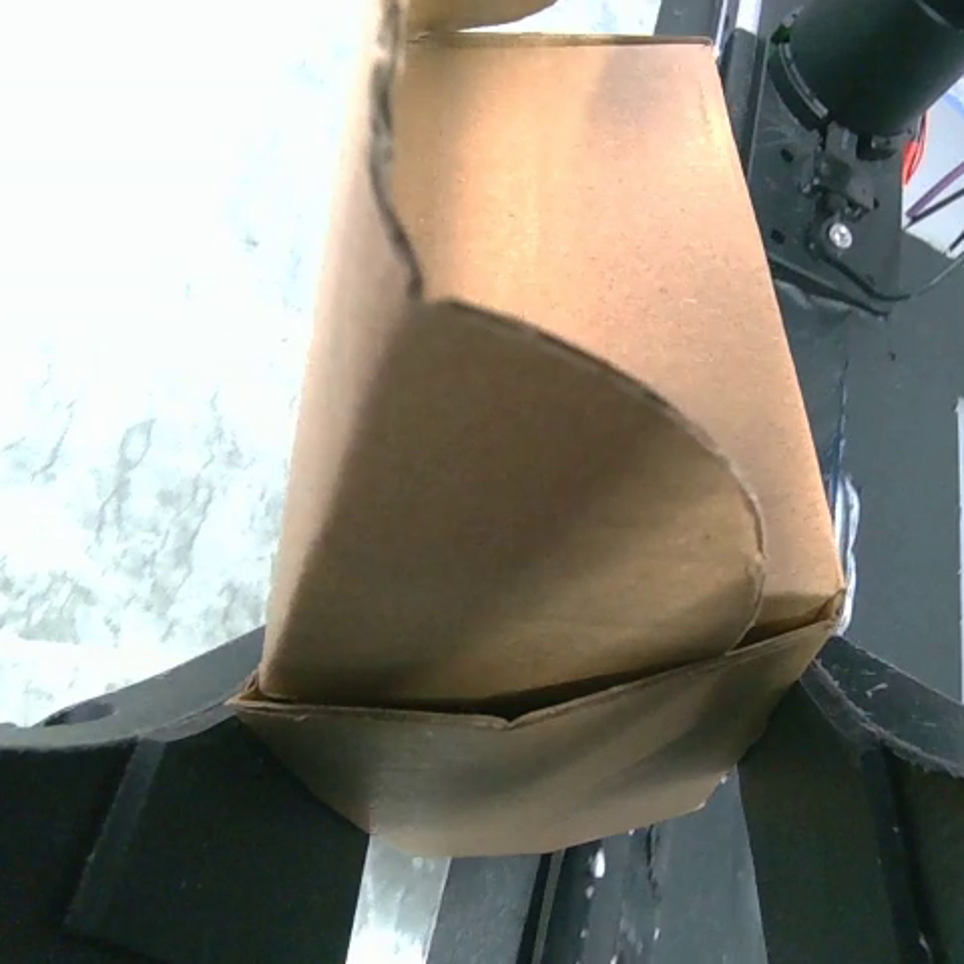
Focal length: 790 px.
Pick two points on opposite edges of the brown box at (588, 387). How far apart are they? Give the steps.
Real span: about 14.1 cm
Opposite edges: (498, 852), (656, 42)
Span in pixels = sqrt((656 - 498)^2 + (852 - 42)^2) = 825 px
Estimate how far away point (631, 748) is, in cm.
10.2
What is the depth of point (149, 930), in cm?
6.8
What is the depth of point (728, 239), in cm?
10.7
